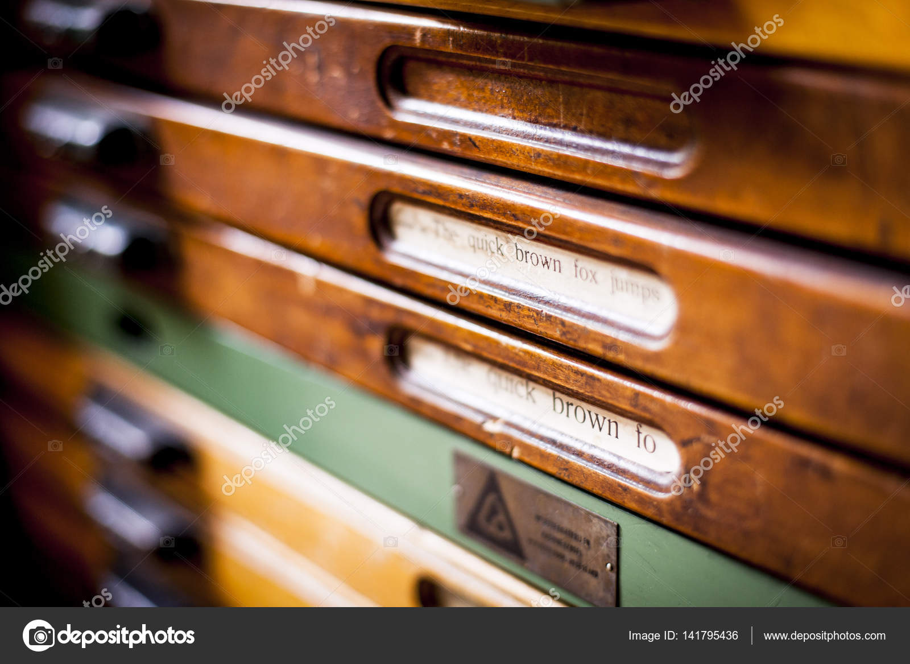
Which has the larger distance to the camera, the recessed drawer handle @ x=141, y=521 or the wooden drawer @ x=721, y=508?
the recessed drawer handle

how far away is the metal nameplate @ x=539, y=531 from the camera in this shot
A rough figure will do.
about 487 mm

